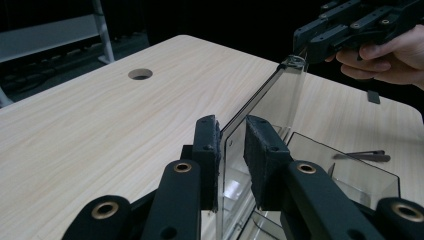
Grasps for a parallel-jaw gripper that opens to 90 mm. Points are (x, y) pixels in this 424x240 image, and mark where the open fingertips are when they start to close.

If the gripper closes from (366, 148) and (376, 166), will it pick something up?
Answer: Yes

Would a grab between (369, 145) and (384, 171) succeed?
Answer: Yes

